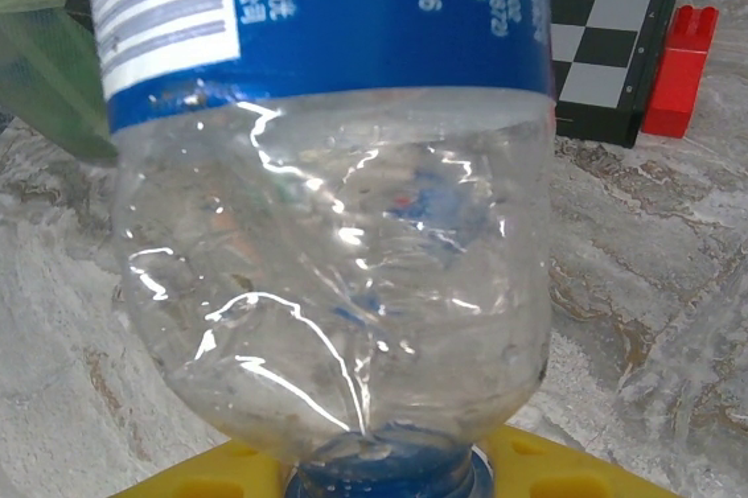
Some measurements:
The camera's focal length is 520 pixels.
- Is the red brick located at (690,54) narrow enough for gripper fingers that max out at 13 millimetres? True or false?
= false
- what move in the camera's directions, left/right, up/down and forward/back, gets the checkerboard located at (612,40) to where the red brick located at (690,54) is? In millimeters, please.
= right 55; down 15; back 11
